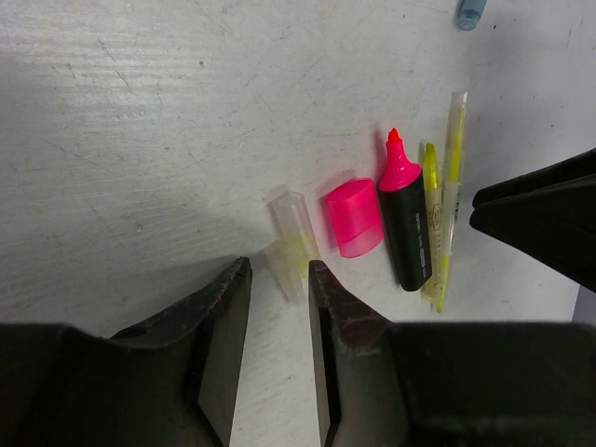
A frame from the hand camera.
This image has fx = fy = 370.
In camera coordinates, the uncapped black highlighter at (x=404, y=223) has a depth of 192 mm.
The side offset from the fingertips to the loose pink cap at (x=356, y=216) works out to 35 mm to the right.
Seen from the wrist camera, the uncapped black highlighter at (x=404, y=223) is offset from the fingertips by 65 mm to the right.
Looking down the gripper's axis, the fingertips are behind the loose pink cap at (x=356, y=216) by 28 mm.
